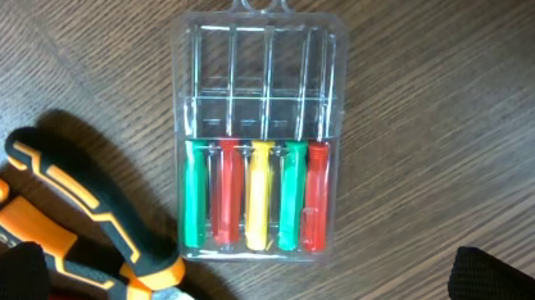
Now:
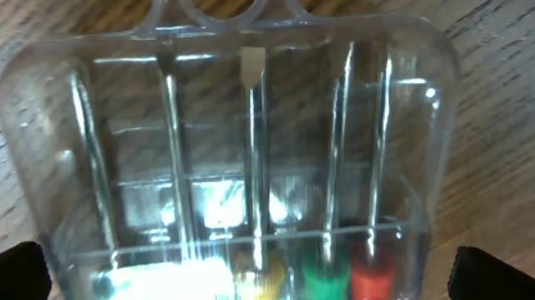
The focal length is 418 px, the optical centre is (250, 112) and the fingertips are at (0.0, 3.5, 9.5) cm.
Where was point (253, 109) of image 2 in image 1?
[269, 56]
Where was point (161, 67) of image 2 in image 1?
[231, 33]
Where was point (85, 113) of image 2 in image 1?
[196, 53]
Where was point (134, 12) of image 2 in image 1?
[222, 8]
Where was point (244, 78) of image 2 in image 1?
[267, 40]
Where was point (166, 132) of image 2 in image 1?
[229, 67]
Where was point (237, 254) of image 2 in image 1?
[254, 133]
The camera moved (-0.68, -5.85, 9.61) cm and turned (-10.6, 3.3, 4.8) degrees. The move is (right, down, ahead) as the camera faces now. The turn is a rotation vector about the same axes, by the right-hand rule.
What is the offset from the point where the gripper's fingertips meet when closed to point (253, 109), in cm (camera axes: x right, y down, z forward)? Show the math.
Match in image 1: (269, 56)
Lens distortion: small
Without the rotation = (269, 56) rotated by (10.6, -3.3, -4.8) degrees = (237, -26)
Disparity in y = -26 - 109 = -135 px
Pixels from centre = -26 - 112 = -138 px
Depth = (focal length × move down - pixels from centre × move ahead) / disparity = (418 × (-5.85) - (-138) × 9.61) / (-135) = (-2445.3 - (-1326.18)) / (-135) = -1119.12 / (-135) = 8.3 cm
Right of the camera = (x - centre x) × depth / focal length = (253 - 250) × 8.3 / 418 = 0.1 cm
Down from the camera = (y - centre y) × depth / focal length = (109 - 112) × 8.3 / 418 = -0.1 cm
Offset = (right, down, depth) - fingertips = (0.1, -0.1, 8.3) - (0.0, 3.5, 9.5) = (0.1, -3.6, -1.2) cm
Between the fingers? no
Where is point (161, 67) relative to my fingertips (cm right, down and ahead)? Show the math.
Match in image 1: (231, 33)
Lens distortion: small
Without the rotation = (231, 33) rotated by (10.6, -3.3, -4.8) degrees = (195, -48)
Disparity in y = -48 - 67 = -115 px
Pixels from centre = -48 - 112 = -160 px
Depth = (focal length × move down - pixels from centre × move ahead) / disparity = (418 × (-5.85) - (-160) × 9.61) / (-115) = (-2445.3 - (-1537.6)) / (-115) = -907.7 / (-115) = 7.9 cm
Right of the camera = (x - centre x) × depth / focal length = (161 - 250) × 7.9 / 418 = -1.7 cm
Down from the camera = (y - centre y) × depth / focal length = (67 - 112) × 7.9 / 418 = -0.9 cm
Offset = (right, down, depth) - fingertips = (-1.7, -0.9, 7.9) - (0.0, 3.5, 9.5) = (-1.7, -4.4, -1.6) cm
Between the fingers? no
